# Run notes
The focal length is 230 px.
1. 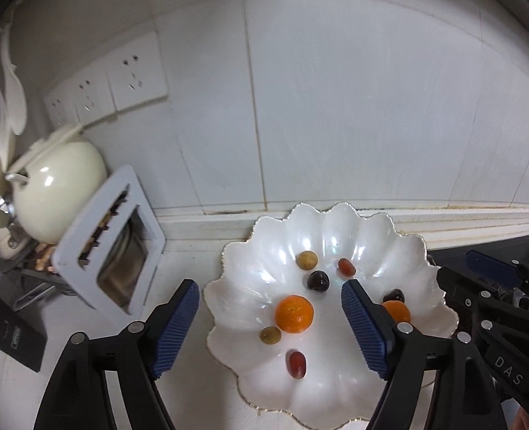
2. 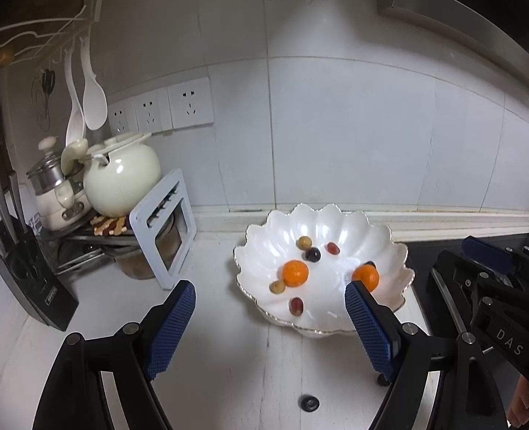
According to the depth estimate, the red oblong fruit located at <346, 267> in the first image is 28.9 cm from the camera.
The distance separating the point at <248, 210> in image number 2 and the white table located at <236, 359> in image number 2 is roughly 31.3 cm.
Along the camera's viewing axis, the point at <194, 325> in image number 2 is 31.2 cm out.
